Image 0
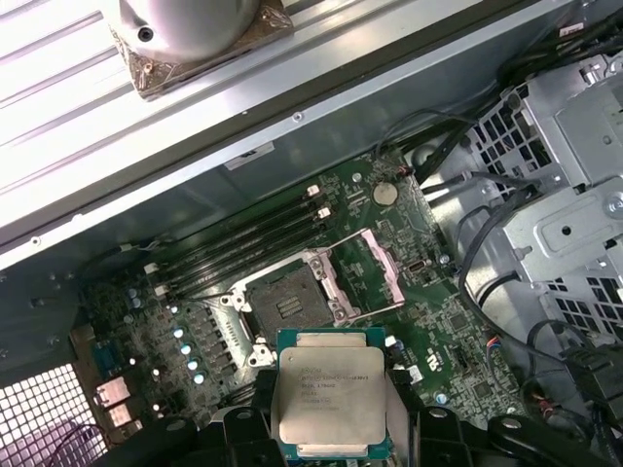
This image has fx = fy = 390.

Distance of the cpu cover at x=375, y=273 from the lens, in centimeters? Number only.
32.5

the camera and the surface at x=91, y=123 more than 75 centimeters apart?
No.

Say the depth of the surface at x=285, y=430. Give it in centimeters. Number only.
15.2

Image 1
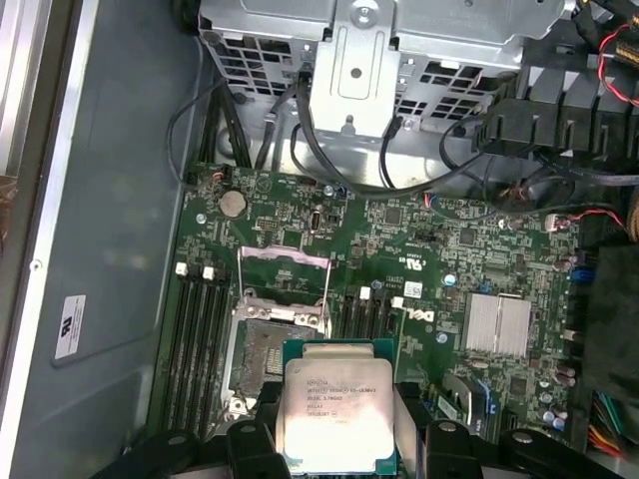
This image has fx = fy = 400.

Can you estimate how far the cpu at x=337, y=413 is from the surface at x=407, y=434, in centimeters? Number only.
3.4

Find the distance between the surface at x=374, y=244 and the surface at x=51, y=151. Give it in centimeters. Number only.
21.3

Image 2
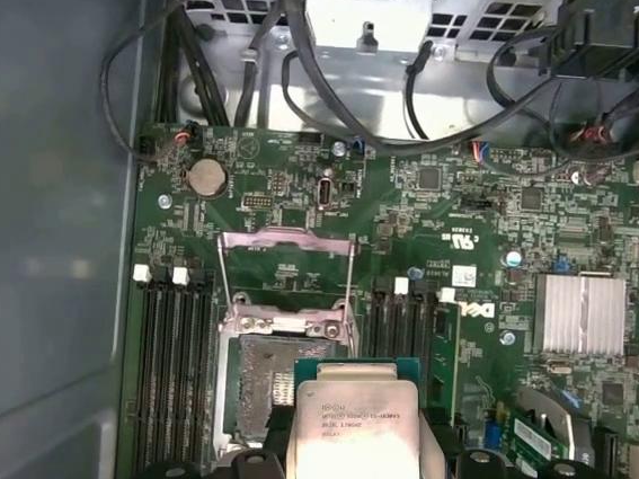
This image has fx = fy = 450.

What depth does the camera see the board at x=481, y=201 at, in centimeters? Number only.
24.0

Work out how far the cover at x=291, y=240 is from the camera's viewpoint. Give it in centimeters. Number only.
24.9

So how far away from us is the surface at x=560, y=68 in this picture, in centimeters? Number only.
19.8

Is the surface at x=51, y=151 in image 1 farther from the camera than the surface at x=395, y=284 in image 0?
No.

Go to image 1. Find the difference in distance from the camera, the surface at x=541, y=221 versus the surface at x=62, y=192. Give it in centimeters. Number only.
14.2

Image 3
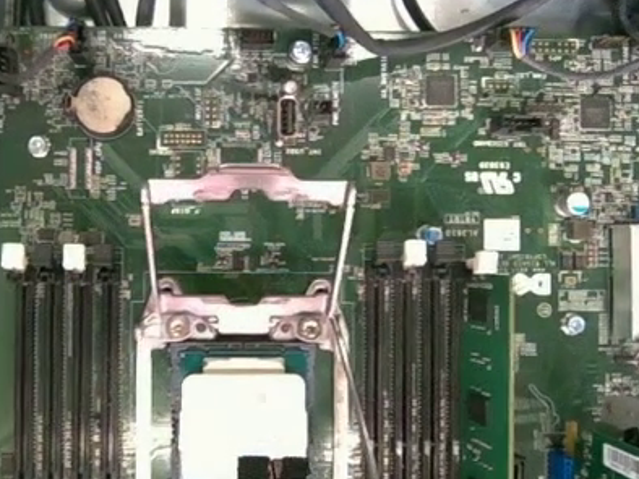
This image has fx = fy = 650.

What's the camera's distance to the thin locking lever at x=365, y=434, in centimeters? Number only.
23.4

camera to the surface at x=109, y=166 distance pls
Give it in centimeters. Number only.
22.4

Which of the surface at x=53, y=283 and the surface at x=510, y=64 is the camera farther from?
surface at x=510, y=64

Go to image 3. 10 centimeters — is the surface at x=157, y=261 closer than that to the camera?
No.

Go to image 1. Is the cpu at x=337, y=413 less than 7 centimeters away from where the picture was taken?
No.

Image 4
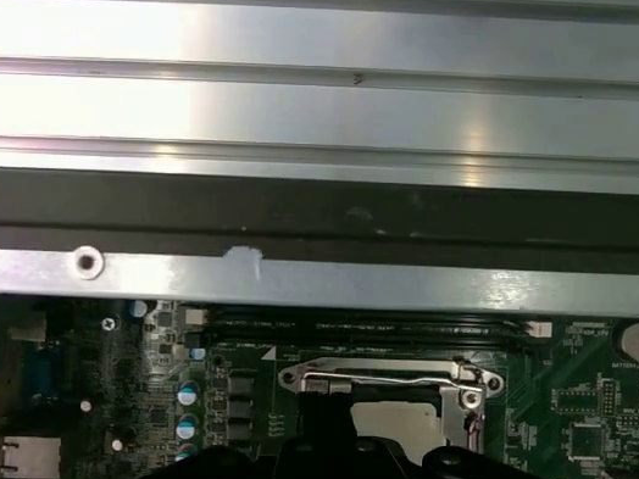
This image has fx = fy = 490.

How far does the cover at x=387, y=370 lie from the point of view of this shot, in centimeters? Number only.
22.2

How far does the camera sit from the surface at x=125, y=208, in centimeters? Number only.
6.8

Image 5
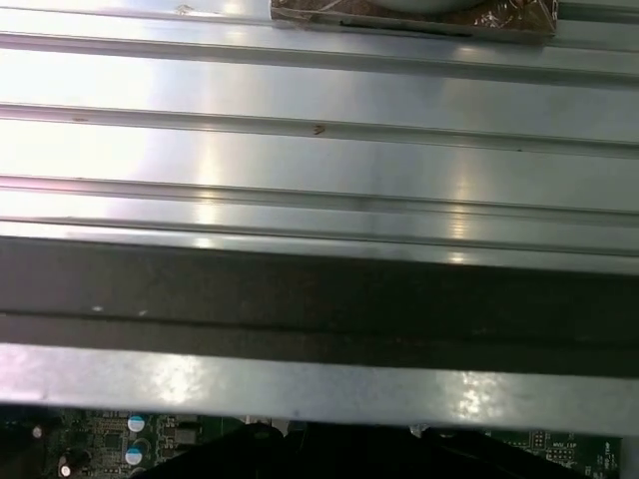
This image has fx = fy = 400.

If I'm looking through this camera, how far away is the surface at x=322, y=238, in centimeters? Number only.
22.9

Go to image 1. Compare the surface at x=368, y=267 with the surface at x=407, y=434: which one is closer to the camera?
surface at x=407, y=434

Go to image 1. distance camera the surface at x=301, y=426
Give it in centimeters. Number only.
15.3

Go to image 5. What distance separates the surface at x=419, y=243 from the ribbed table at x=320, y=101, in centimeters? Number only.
9.9

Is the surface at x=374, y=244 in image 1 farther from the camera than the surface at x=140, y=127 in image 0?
No.

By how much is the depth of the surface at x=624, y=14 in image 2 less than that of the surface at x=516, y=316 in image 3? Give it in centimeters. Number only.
6.9

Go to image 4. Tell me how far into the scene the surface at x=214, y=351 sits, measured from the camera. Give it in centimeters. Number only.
21.8

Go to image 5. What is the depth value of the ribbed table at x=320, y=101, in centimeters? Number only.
22.5

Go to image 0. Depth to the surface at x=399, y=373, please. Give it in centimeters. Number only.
15.2

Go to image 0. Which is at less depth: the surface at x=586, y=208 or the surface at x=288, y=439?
surface at x=288, y=439

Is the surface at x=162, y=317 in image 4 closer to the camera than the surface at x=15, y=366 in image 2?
No.

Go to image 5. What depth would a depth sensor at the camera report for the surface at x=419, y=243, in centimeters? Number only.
23.0

